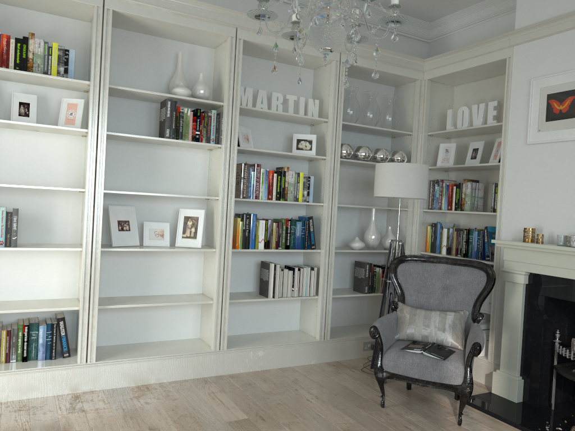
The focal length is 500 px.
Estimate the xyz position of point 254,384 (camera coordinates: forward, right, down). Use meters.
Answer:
(3.73, -0.25, 1.27)

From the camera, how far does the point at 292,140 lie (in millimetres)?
4551

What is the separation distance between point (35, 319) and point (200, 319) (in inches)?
49.5

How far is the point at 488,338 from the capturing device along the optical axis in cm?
415

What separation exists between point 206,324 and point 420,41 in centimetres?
360

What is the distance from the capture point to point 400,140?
16.4 feet

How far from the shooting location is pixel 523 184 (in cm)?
380

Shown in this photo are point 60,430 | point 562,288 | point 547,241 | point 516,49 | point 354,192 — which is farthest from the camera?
point 354,192

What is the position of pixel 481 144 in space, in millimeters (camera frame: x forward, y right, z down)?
(4434, 1728, -633)

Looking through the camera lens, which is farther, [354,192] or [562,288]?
[354,192]

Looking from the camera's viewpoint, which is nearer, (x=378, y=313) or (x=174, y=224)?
(x=174, y=224)

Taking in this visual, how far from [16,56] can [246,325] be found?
8.93ft

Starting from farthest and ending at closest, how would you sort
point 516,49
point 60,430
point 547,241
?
point 516,49
point 547,241
point 60,430

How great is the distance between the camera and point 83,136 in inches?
144

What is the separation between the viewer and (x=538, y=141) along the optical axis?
368 centimetres

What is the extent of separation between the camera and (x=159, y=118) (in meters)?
3.96

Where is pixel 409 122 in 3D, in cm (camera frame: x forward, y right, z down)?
(488, 120, -91)

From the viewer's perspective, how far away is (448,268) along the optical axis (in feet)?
12.5

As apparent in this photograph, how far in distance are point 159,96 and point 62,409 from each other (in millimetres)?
2222

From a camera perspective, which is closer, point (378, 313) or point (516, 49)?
point (516, 49)

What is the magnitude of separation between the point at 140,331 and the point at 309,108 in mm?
2346

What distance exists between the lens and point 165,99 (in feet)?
12.1

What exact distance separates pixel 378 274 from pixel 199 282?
5.52 feet
